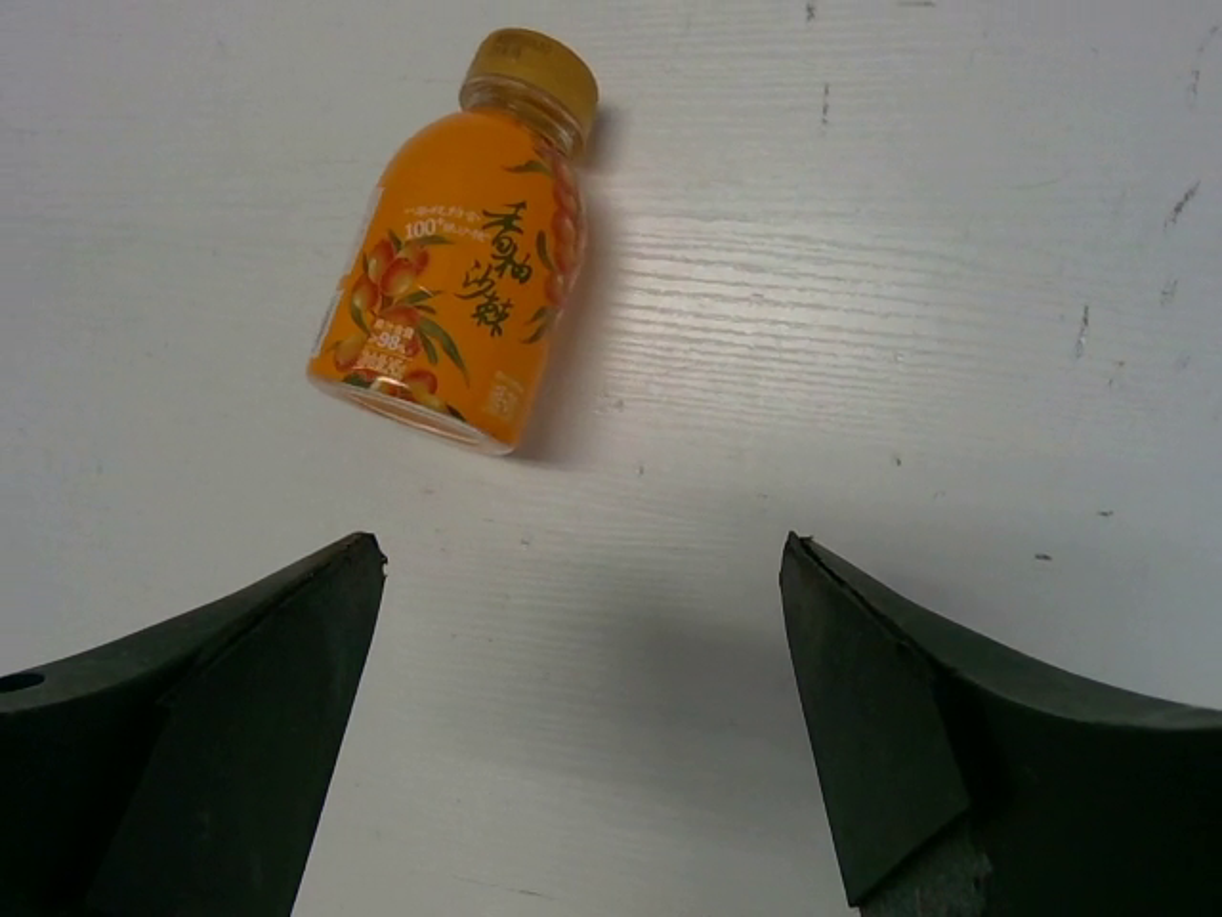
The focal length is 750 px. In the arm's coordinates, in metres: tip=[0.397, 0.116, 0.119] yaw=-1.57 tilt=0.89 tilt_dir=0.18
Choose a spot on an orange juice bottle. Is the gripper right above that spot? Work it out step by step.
Orange juice bottle: pixel (455, 287)
Going straight down, the gripper lands at: (661, 514)
Error right in the image: about -0.044 m
Error up in the image: about 0.063 m
Image right, in the arm's axes = (cos(yaw), sin(yaw)) = (cos(-1.57), sin(-1.57)) = (0.001, -1.000)
Image up, in the arm's axes = (-sin(yaw), cos(yaw)) = (1.000, 0.001)
Move = error right * image right + error up * image up = -0.044 * (0.001, -1.000) + 0.063 * (1.000, 0.001) = (0.063, 0.044) m
Target = tip + move = (0.397, 0.116) + (0.063, 0.044) = (0.460, 0.160) m
Distance to move = sqrt(0.063^2 + 0.044^2) = 0.077 m
Lined up (within 0.02 m)? 0.077 >= 0.02, so no
